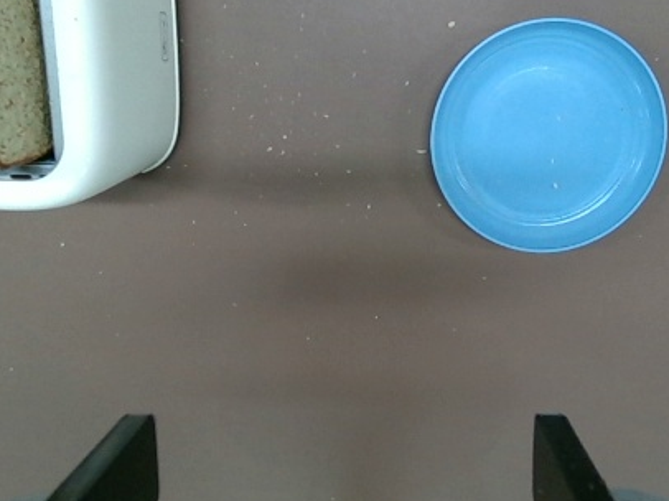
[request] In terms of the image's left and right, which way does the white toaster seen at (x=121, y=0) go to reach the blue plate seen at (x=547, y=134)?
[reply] right
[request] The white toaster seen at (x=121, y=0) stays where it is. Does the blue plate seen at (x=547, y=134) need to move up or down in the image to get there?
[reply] up
